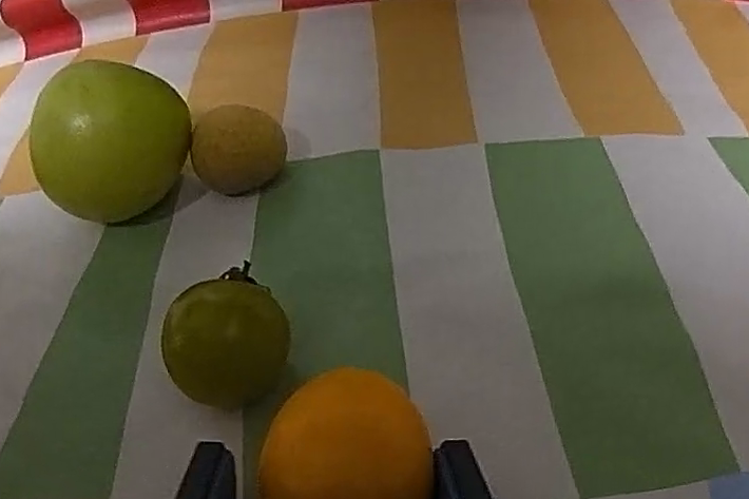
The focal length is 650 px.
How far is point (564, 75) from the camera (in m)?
0.21
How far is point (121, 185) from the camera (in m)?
0.17
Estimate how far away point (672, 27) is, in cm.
23.0
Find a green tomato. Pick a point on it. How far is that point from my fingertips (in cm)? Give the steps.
Where the fingertips would meet: at (336, 464), depth ≈ 12.9 cm
Green tomato: at (225, 342), depth ≈ 13.3 cm
Ahead = object depth - fingertip depth = 13.3 - 12.9 = 0.4 cm
Right of the fingertips ≈ -2.3 cm
Down from the fingertips ≈ -2.5 cm
Straight-line distance = √(ahead² + right² + down²) = √(0.4² + (-2.3)² + (-2.5)²) = 3.4 cm
